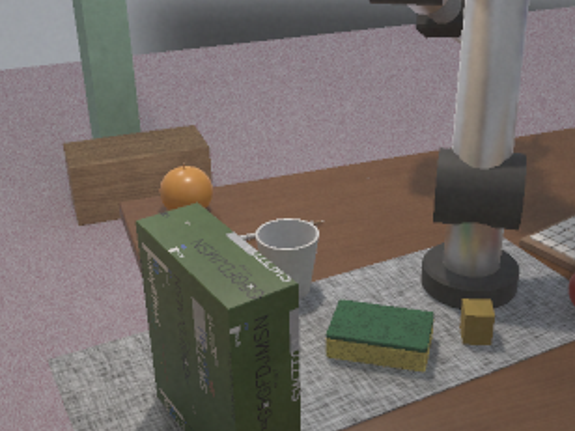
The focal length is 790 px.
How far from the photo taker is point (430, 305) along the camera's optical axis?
97.1 cm

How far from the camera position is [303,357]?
886 mm

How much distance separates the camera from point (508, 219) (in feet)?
2.973

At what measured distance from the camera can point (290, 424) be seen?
0.696 meters

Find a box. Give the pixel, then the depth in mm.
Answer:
(224, 347), 630 mm

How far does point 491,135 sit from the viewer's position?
89.4 centimetres

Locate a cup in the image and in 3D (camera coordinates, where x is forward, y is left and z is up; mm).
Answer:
(290, 258), at (945, -4, -51)

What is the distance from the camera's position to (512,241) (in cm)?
110.9

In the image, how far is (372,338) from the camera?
33.85 inches

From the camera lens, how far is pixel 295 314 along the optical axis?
646 mm
